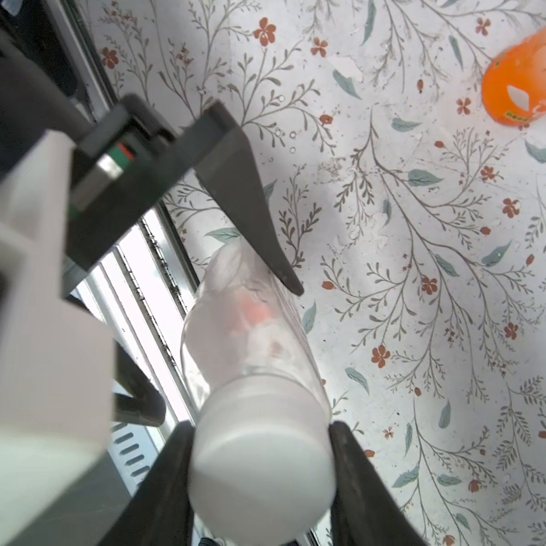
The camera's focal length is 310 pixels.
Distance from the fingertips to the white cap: 0.019 m.
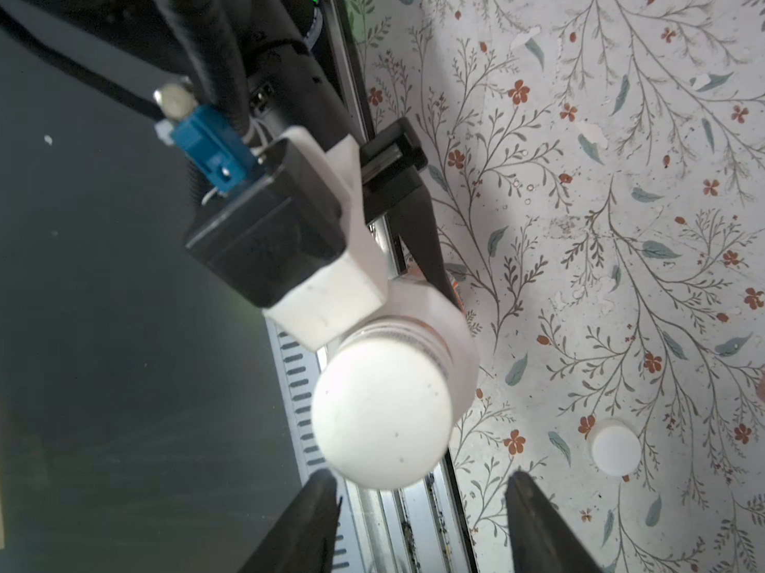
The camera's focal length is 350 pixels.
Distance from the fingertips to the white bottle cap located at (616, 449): 0.255 m.
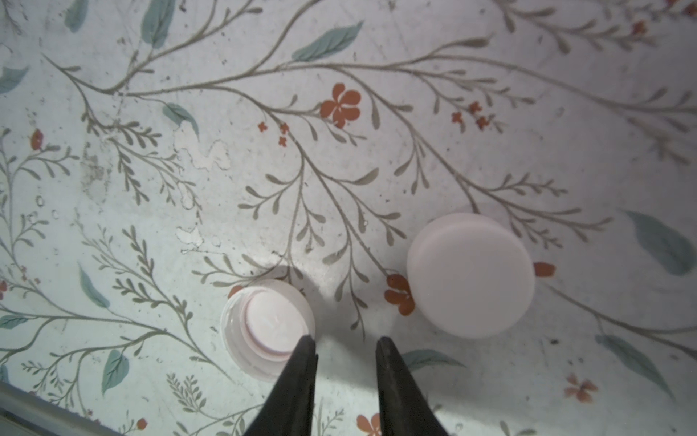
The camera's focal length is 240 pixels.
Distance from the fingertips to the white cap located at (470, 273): 0.054 m.
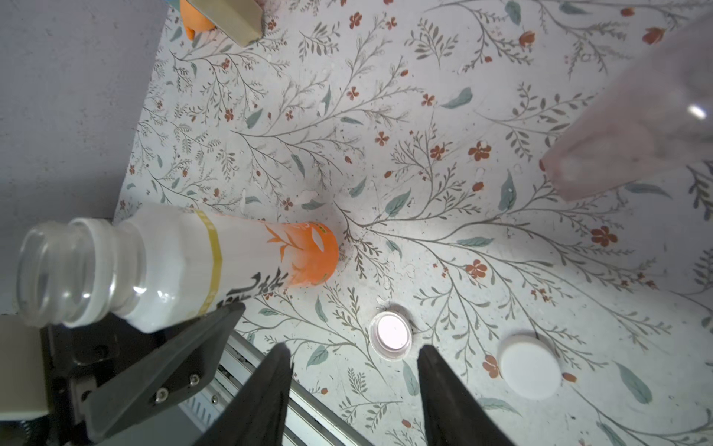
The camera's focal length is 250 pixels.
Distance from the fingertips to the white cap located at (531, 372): 0.170 m.
